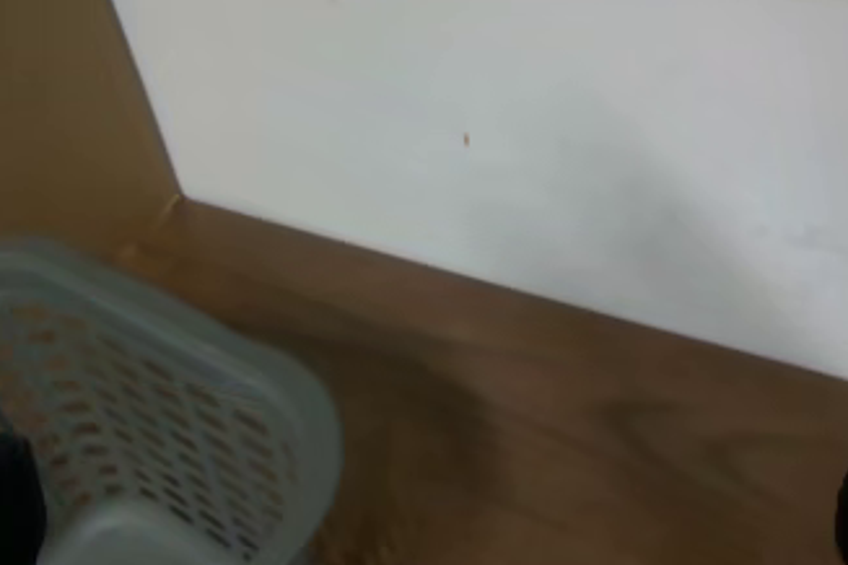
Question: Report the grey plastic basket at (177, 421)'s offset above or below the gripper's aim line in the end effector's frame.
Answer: down by 276 millimeters

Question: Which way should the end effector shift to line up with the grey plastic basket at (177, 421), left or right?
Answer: left

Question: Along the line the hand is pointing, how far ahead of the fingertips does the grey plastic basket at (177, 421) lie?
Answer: approximately 319 millimeters

